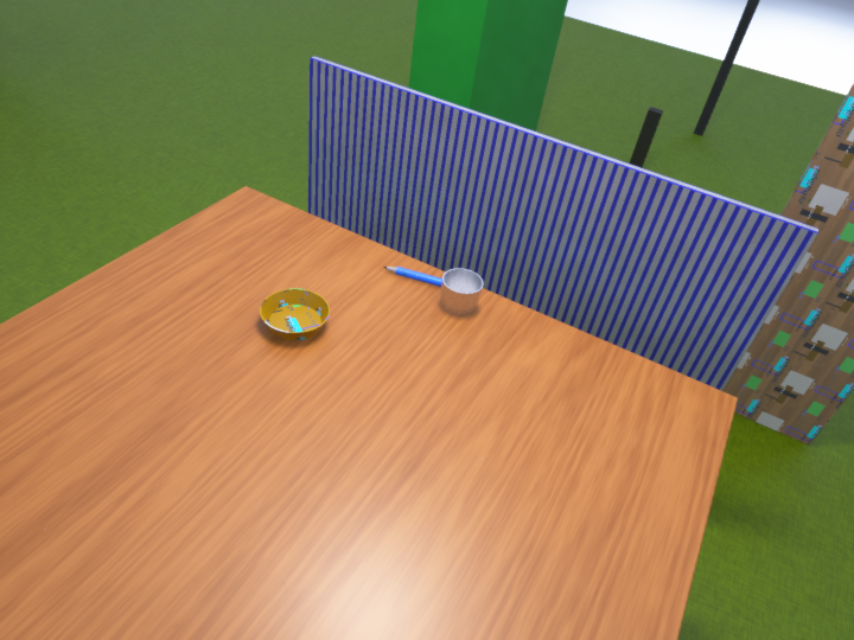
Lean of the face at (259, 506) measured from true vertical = 90 deg
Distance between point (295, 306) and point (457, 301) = 10.6 inches
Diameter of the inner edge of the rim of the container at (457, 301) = 2.6 inches
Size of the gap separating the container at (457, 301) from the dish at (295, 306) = 7.7 inches
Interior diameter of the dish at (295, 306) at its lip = 4.1 inches
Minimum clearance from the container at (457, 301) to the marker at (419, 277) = 0.3 inches
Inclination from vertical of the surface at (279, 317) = 89 deg
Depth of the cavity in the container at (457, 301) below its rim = 1.9 inches
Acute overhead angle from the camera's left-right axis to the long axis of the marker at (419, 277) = 16 deg
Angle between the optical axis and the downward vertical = 50 deg
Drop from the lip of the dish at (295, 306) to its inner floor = 0.9 inches
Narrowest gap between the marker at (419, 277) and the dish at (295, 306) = 6.4 inches
